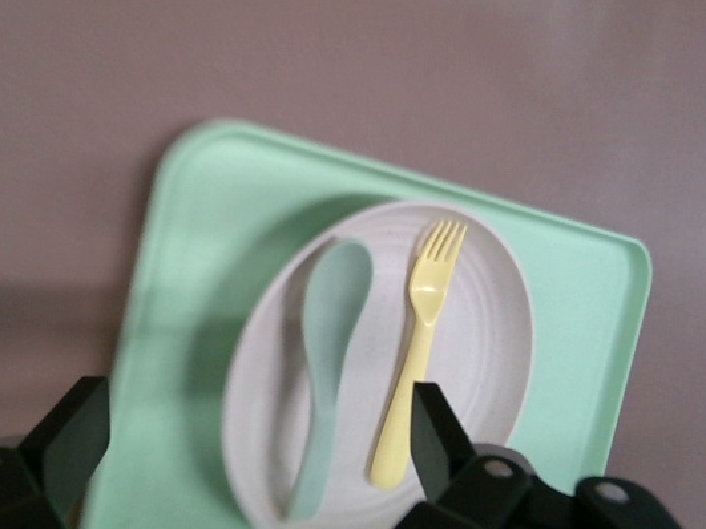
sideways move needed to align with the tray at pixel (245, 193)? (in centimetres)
1.2 centimetres to the left.

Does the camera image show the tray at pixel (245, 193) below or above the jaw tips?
Above.

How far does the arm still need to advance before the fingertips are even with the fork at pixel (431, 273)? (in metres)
Around 0.127 metres.

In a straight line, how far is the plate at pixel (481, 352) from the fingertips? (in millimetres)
Around 201 millimetres.

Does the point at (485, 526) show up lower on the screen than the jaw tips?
Yes.

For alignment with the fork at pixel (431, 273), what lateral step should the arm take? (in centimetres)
8.8 centimetres to the right.

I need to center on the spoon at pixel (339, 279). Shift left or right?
Right.

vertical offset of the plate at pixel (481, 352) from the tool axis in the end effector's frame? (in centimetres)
3.6 centimetres down.

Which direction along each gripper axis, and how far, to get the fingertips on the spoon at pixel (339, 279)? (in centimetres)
3.3 centimetres to the right / 2.3 centimetres up / 9.0 centimetres forward.

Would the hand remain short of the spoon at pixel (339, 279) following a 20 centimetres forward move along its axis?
No.

